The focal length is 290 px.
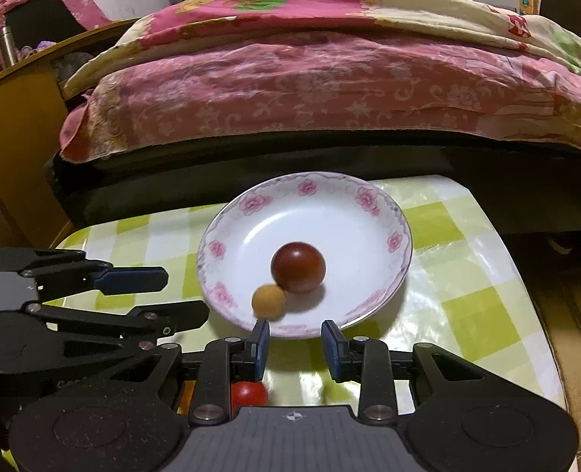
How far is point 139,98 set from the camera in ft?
0.94

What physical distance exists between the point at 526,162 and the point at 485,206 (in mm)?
88

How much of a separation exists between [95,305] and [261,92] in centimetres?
28.6

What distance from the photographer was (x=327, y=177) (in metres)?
0.29

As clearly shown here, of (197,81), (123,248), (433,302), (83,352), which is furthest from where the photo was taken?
(123,248)

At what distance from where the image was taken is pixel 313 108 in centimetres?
28.3

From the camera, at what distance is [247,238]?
282mm

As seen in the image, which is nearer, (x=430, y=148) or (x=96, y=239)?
(x=430, y=148)

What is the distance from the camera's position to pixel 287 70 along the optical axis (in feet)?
0.87

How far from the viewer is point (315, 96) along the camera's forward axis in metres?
0.27

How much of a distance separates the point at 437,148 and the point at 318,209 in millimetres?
152

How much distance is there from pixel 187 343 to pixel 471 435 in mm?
224

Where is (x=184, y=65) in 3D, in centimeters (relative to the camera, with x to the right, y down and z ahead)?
(-12.1, -19.7, 27.5)

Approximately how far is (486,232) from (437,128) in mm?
122

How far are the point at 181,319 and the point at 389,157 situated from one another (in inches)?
10.29

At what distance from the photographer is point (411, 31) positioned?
0.24 meters

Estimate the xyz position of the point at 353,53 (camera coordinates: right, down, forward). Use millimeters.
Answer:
(63, -189, 253)

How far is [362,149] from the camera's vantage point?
11.66 inches

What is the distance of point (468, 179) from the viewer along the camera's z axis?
0.30 m

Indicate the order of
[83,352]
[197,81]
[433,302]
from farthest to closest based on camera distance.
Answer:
1. [197,81]
2. [433,302]
3. [83,352]

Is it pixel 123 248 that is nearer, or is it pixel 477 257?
pixel 477 257

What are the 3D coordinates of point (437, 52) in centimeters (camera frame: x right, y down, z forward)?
(15.6, -20.2, 23.9)
